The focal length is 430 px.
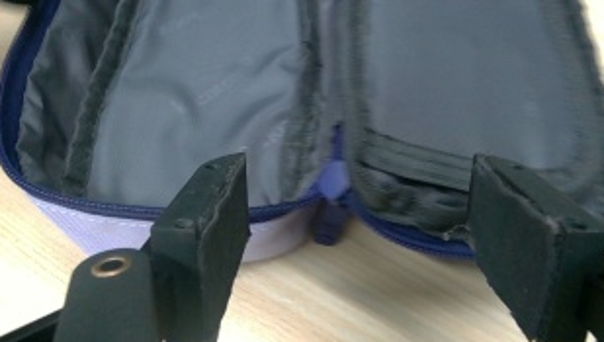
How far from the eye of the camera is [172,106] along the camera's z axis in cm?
20.2

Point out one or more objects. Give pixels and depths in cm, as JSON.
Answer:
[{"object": "case", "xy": [231, 69], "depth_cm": 20.4}]

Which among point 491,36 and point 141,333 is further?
point 491,36

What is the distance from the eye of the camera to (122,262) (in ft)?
0.224

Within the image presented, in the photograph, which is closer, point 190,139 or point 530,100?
point 530,100

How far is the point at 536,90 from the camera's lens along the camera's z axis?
0.166 metres

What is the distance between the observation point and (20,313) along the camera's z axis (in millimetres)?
174

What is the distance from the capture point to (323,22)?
0.197m

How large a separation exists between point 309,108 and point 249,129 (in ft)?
0.092

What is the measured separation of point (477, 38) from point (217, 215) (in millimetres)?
150

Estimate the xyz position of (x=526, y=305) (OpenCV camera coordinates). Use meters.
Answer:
(0.040, 0.024, 0.075)

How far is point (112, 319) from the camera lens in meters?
0.057

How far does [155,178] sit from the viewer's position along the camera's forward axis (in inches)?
7.21

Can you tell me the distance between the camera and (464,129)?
0.522 ft

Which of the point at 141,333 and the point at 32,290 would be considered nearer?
the point at 141,333

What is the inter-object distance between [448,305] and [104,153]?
0.518 feet

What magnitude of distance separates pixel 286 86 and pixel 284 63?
14 mm

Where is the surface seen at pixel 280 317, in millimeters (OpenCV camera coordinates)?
(-7, 52, 154)
